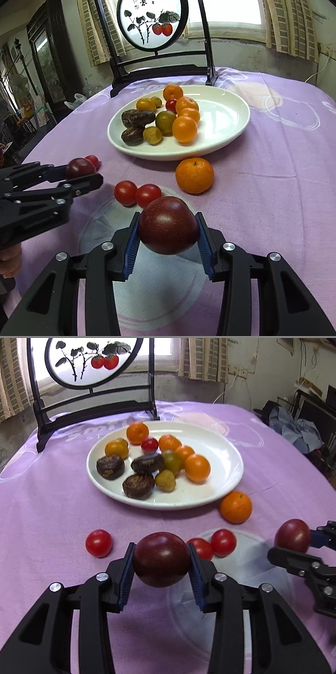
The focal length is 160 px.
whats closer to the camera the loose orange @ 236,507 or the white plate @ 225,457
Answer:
The loose orange
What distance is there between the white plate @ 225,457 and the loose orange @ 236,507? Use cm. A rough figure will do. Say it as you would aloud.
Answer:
Thirteen centimetres
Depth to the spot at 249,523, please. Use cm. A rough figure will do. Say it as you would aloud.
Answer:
Twenty centimetres
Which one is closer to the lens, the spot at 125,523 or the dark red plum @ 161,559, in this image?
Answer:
The dark red plum @ 161,559
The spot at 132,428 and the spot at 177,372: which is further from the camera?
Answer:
The spot at 177,372
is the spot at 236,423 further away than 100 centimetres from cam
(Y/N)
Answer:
N
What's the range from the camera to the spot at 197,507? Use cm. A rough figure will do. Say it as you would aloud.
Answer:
Twenty-one centimetres
